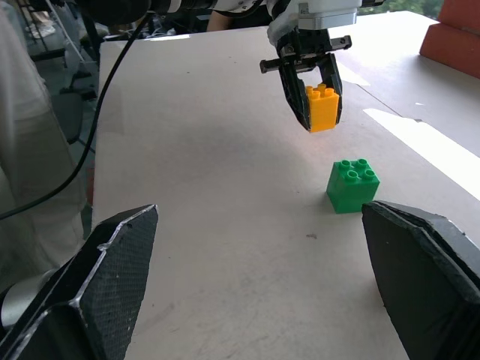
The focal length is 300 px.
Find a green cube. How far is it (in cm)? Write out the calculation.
Location: (354, 183)
Edges: (352, 161), (354, 212)
Span in the image = sqrt((354 - 352)**2 + (212 - 161)**2) = 51 px
Actual span ~ 4.5 cm
Distance = focal length * actual span / span in the image = 300 * 4.5 / 51 = 26.5 cm
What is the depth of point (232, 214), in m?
0.268
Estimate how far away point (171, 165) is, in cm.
32.3
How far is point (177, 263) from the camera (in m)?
0.232
